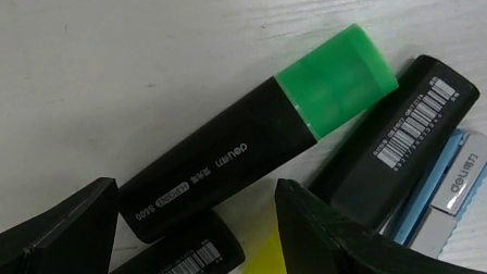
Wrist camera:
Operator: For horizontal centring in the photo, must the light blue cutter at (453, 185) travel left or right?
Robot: left
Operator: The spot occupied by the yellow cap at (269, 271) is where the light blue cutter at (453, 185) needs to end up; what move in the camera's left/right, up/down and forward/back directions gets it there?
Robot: 6.3 cm left, 3.1 cm down, 0.5 cm forward
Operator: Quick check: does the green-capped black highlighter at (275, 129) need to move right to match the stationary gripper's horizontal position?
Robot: no
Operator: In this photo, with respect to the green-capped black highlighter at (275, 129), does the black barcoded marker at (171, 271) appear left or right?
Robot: left
